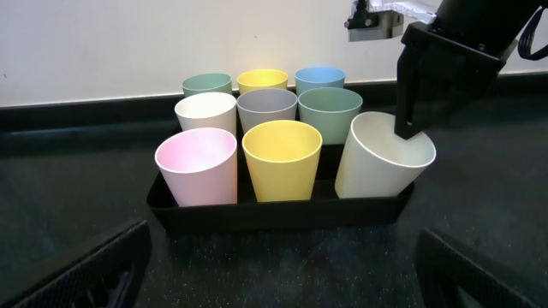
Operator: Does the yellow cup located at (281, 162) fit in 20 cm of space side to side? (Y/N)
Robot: Y
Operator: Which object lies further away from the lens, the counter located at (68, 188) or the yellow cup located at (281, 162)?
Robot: counter
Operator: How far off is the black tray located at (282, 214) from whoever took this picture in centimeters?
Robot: 28.5
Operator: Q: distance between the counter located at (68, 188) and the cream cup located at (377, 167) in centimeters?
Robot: 39.3
